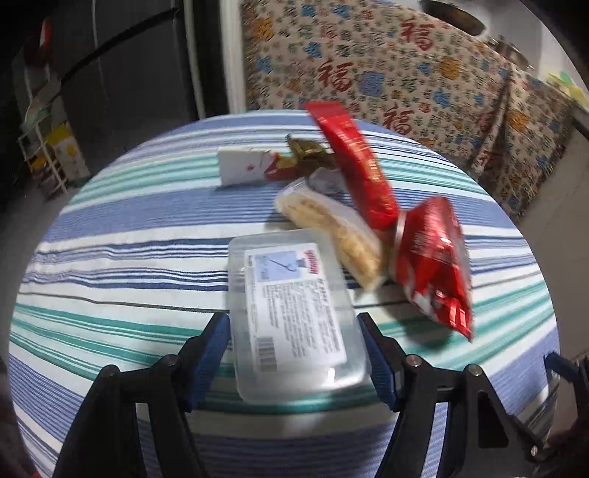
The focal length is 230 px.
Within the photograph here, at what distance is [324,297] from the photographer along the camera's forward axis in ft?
0.347

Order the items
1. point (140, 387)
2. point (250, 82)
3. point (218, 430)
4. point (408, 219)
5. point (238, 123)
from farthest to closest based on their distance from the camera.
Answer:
1. point (250, 82)
2. point (238, 123)
3. point (408, 219)
4. point (218, 430)
5. point (140, 387)

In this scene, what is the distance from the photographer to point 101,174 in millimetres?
236

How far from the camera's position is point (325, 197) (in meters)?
0.153

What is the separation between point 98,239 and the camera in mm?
164

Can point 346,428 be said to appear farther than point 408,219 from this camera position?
No

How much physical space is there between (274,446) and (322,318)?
7.5 cm

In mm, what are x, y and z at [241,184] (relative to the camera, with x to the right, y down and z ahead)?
(-45, -68, 204)

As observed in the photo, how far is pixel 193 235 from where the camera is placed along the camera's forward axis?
16.8 centimetres

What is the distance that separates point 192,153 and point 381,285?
0.848 ft

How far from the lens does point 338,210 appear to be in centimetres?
14.4

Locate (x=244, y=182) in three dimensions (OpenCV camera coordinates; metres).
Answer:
(-0.041, -0.068, 0.196)

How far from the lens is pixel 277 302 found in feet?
0.342

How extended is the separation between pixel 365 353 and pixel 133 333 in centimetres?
14.0

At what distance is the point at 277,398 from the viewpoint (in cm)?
8.2

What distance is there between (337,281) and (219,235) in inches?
3.97

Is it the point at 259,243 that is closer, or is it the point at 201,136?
the point at 259,243

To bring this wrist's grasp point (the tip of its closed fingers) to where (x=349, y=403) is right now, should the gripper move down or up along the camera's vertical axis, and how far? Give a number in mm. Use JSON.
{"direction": "down", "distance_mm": 46}

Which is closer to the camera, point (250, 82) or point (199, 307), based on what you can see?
point (199, 307)

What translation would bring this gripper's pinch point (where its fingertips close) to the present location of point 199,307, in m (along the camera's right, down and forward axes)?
(-0.057, -0.003, 0.003)

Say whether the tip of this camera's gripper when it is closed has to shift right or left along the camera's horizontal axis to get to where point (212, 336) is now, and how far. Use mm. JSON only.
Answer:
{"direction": "left", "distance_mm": 33}

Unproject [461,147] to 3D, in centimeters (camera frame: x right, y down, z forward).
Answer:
(68.6, -43.5, 63.4)

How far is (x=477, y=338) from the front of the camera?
119mm

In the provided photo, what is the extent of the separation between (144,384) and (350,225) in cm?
13.7

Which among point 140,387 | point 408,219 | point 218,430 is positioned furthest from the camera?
point 408,219

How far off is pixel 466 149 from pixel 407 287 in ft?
3.079

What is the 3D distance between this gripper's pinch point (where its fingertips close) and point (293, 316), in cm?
3.1
